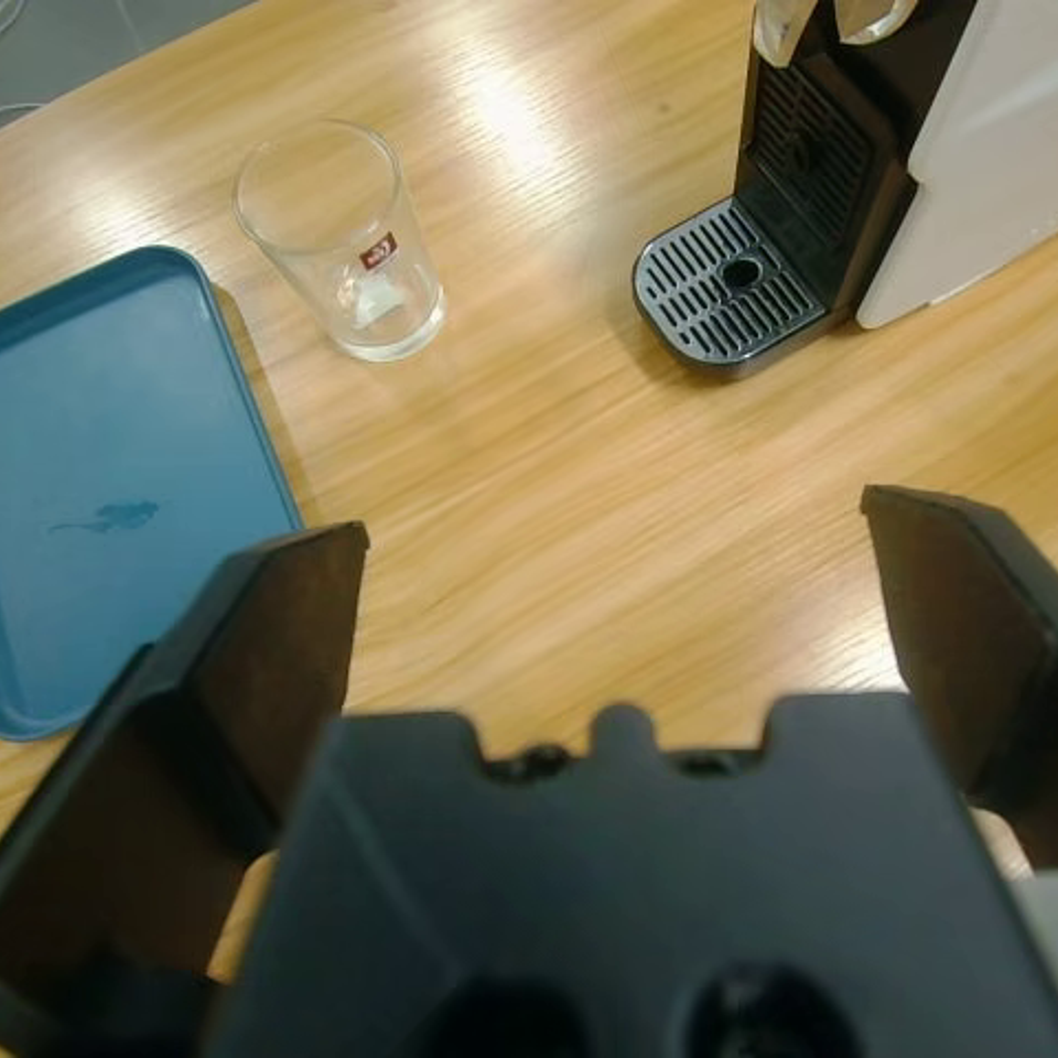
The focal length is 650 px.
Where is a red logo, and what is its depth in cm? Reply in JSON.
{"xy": [384, 247], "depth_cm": 28.3}
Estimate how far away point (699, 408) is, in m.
0.339
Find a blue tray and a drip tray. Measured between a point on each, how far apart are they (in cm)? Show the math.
Blue tray: pixel (100, 463), depth ~ 34.0 cm
Drip tray: pixel (721, 296), depth ~ 32.8 cm
Offset across the image ~ 33.3 cm
Depth offset = 34.0 - 32.8 = 1.2 cm
Straight-line distance = sqrt(offset across the image**2 + depth offset**2) = sqrt(33.3**2 + 1.2**2) = 33.3 cm
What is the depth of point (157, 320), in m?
0.360
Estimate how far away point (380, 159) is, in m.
0.291
